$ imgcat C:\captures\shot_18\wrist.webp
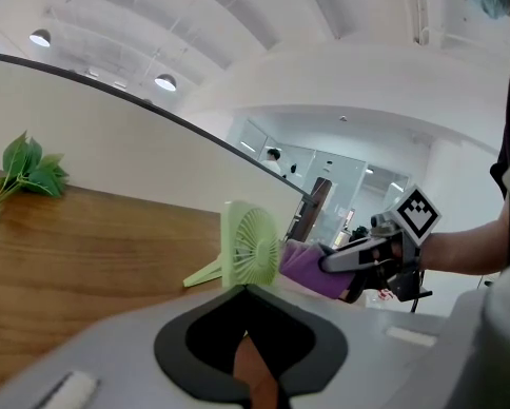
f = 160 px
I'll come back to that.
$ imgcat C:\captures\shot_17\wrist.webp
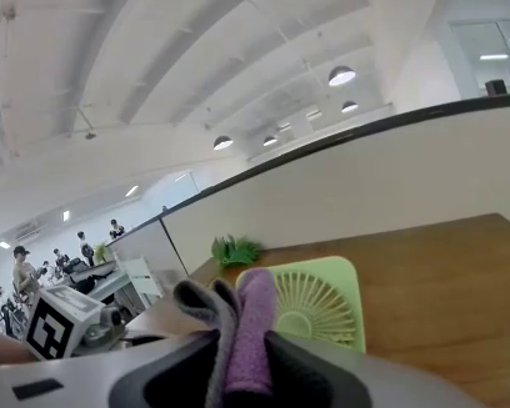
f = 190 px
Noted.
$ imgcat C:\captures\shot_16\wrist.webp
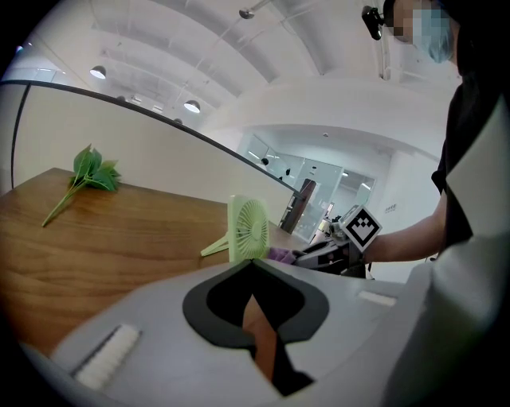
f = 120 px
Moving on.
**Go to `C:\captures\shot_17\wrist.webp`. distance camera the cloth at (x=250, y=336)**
8 cm.

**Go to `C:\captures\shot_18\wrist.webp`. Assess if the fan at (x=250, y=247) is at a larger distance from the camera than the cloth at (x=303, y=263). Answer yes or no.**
No.

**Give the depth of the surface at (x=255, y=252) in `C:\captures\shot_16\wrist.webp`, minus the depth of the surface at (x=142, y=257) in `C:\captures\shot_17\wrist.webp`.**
-65 cm.

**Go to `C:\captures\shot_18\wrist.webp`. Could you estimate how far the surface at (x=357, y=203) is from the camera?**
321 cm.

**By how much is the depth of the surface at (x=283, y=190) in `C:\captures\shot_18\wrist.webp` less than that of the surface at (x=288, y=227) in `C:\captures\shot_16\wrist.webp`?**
68 cm.

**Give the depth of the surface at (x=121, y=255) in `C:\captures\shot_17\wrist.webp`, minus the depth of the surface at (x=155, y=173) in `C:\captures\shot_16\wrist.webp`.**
105 cm.

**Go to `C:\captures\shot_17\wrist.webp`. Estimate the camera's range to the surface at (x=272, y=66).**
409 cm.

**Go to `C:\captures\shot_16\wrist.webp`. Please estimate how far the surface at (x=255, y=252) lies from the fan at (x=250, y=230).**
4 cm.

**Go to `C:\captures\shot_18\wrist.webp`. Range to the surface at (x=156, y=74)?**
353 cm.

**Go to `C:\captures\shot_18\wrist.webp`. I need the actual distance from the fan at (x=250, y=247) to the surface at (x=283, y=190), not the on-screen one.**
81 cm.

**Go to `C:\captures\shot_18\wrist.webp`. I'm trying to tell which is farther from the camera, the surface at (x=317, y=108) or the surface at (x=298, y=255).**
The surface at (x=317, y=108).

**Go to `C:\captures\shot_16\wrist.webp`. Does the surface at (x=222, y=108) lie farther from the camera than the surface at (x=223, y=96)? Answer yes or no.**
Yes.

